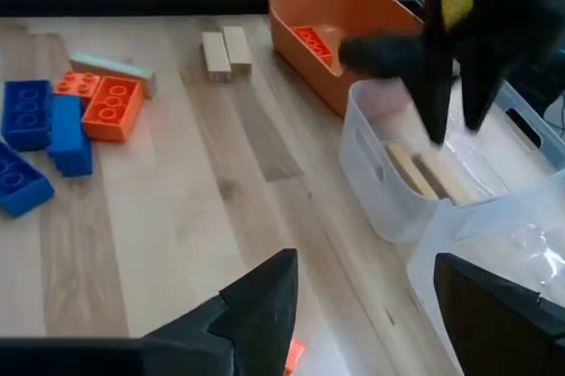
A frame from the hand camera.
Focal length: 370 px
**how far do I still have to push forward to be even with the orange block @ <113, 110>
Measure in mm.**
approx. 243 millimetres

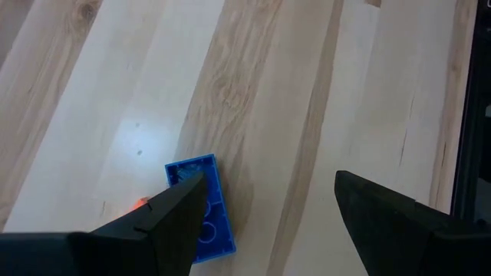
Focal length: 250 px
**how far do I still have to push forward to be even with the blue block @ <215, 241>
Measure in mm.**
approx. 31 millimetres

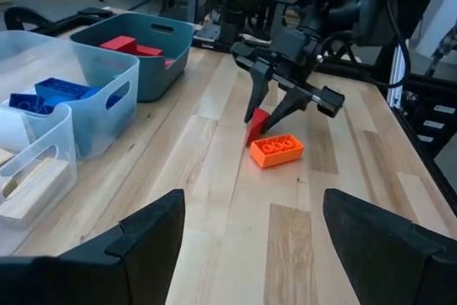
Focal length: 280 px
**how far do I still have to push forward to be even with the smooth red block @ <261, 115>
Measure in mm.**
approx. 295 millimetres

